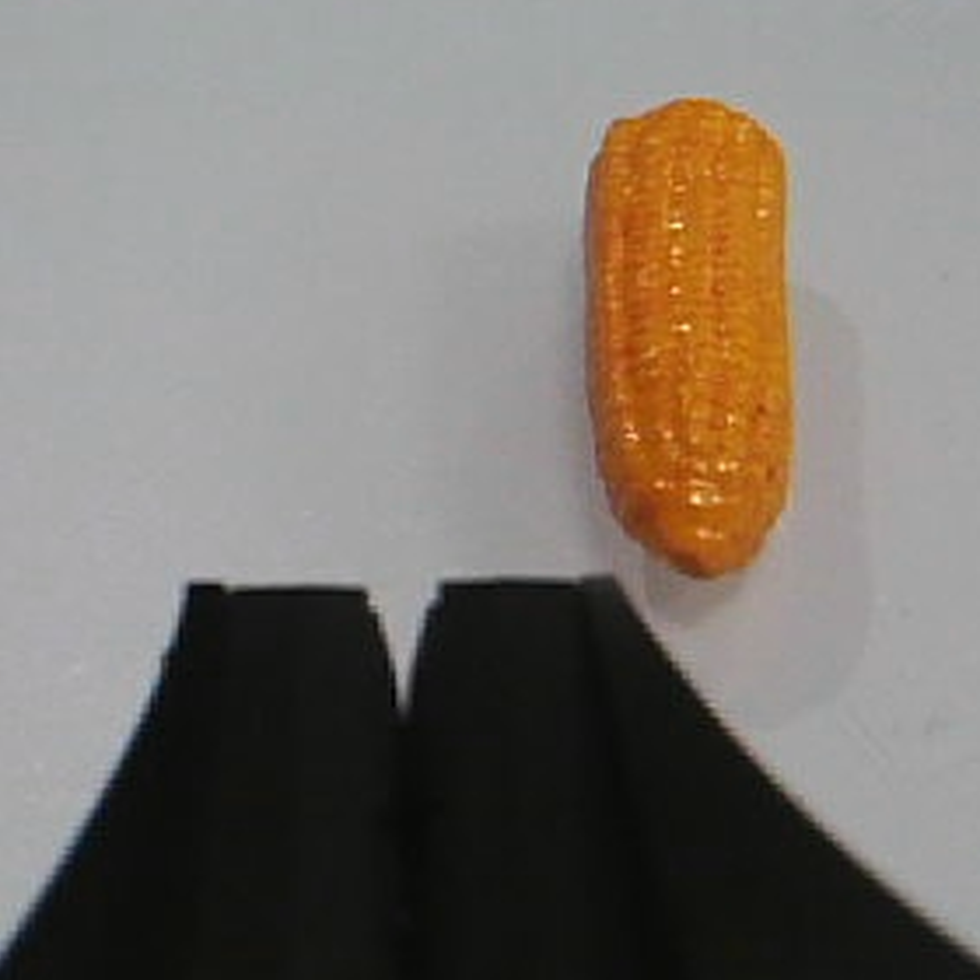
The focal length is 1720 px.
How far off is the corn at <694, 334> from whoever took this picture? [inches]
Roughly 13 in.

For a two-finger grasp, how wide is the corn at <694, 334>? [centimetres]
Roughly 4 cm.

